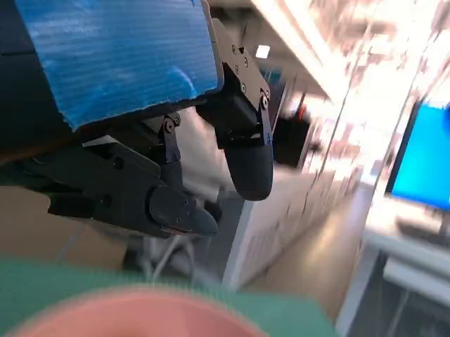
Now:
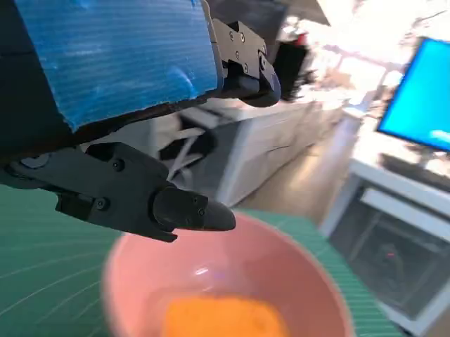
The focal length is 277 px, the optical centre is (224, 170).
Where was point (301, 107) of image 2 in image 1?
[309, 176]
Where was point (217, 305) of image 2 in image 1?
out of view
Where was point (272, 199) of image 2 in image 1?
[286, 276]
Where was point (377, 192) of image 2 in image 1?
[400, 265]
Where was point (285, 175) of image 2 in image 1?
[299, 248]
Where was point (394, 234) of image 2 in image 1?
[432, 317]
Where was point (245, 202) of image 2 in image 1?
[258, 281]
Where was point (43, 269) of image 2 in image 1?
out of view
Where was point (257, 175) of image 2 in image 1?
[268, 249]
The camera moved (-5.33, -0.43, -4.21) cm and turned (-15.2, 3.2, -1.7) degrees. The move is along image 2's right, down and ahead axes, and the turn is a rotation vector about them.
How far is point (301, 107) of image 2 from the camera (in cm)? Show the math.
In image 1: (309, 176)
Lens distortion: small
Without the rotation = (309, 176) rotated by (15.2, -3.2, 1.7) degrees = (295, 104)
Shift in x = 295 - 301 = -6 px, too small to triangulate
Depth by eye ≈ 205.1 cm
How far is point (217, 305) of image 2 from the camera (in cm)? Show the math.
In image 1: out of view, so can't triangulate
Depth by eye ≈ 24.8 cm
